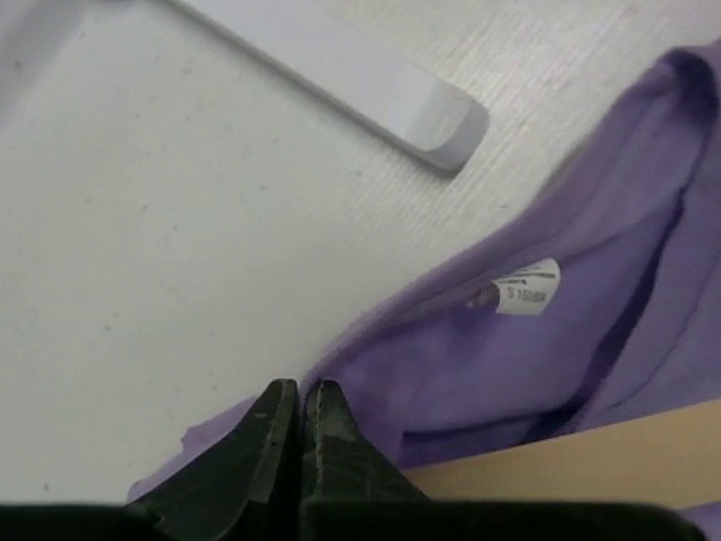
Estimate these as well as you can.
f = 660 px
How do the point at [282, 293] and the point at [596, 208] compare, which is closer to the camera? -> The point at [596, 208].
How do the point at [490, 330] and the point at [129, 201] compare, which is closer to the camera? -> The point at [490, 330].
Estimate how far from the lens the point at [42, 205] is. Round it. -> About 30 cm.
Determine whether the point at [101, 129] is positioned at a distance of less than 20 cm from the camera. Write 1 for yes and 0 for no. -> 0
